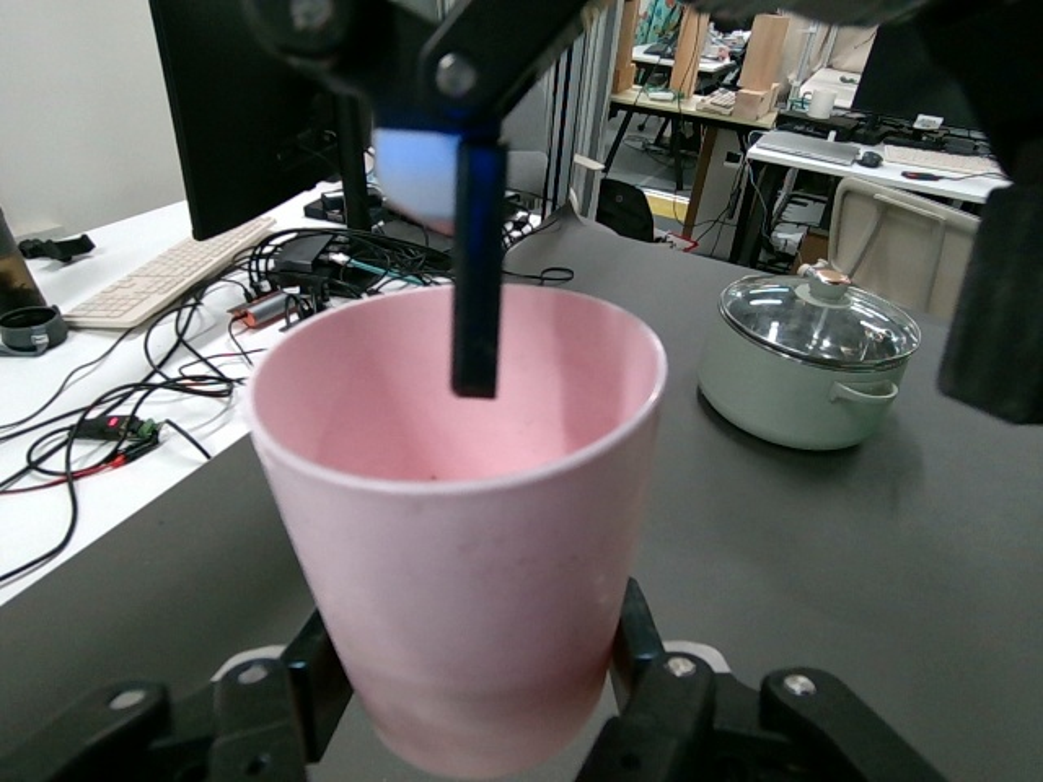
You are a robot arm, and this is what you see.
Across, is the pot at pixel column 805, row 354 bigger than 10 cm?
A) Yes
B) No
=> A
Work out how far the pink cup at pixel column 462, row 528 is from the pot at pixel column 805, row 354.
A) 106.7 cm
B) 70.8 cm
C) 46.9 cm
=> B
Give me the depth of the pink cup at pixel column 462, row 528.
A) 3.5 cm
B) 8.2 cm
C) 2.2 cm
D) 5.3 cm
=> B
